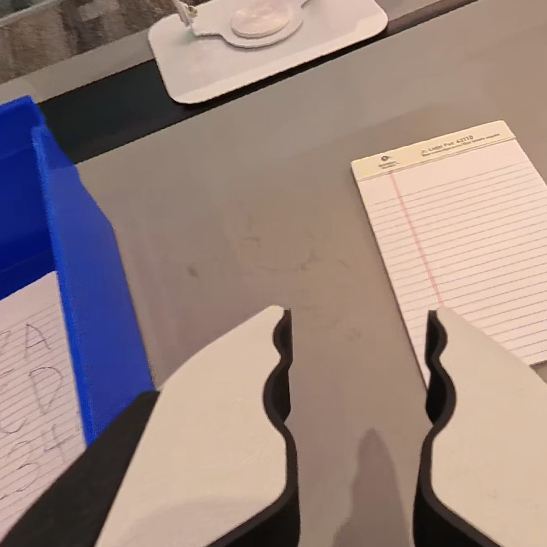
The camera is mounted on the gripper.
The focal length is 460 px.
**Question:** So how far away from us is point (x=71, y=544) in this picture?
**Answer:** 2.6 in

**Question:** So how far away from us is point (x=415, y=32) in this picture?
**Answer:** 18.2 in

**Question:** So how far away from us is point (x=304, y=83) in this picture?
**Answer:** 18.0 in

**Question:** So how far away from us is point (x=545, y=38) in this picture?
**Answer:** 16.1 in

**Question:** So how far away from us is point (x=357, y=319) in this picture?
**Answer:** 11.6 in

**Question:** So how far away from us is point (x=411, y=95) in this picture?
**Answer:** 16.1 in

